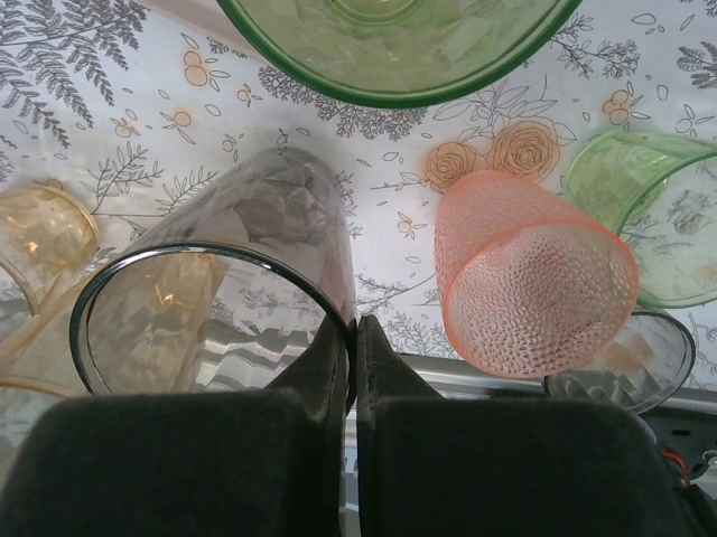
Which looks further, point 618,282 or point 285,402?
point 618,282

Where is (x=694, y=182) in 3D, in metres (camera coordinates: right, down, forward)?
(0.192, -0.048, 0.251)

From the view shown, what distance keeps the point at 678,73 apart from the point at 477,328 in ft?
0.552

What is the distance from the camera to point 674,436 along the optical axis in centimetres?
34.3

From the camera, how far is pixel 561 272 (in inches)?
8.72

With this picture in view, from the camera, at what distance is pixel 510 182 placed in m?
0.211

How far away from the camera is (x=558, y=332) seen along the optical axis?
0.204 m

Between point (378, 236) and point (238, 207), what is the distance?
13.4 cm

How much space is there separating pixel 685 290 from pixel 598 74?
115mm

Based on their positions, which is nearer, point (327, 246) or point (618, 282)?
point (327, 246)

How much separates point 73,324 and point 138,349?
3.0cm

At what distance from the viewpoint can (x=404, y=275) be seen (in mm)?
282

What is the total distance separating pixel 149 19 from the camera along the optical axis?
0.210 meters

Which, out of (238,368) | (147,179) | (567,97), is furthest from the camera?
(147,179)

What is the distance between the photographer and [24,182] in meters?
0.251

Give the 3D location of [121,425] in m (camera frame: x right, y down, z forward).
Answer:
(-0.018, 0.012, 0.033)

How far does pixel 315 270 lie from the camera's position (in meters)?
0.124

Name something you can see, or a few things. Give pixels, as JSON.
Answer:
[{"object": "textured pink glass", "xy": [528, 280]}, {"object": "grey glass", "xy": [259, 257]}]
